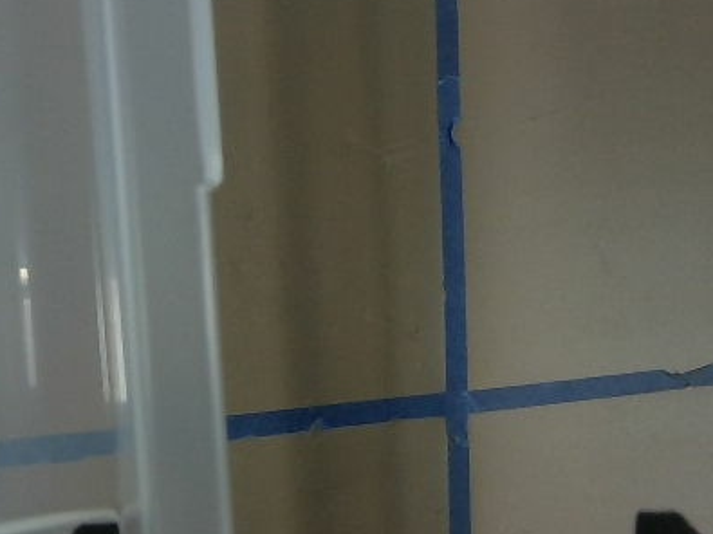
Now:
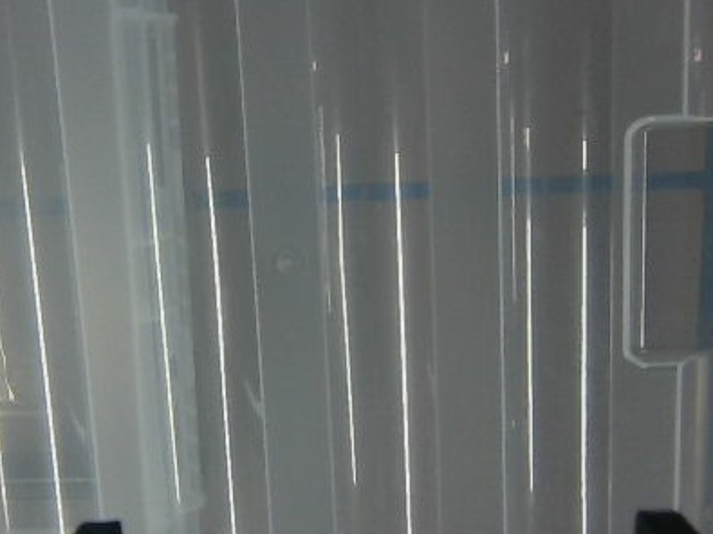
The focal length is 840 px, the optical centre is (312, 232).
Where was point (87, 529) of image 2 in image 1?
on the gripper
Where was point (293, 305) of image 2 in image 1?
out of view
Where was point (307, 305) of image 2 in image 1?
out of view
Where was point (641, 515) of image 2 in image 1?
on the gripper
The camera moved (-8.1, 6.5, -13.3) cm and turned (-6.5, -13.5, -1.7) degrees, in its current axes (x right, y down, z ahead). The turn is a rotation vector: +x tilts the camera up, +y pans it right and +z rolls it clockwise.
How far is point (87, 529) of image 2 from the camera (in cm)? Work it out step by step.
Match in image 1: it moves with the camera, so can't triangulate
Estimated depth ≈ 14.4 cm
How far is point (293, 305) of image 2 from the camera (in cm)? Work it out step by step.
Match in image 1: out of view, so can't triangulate
Estimated depth ≈ 40.0 cm
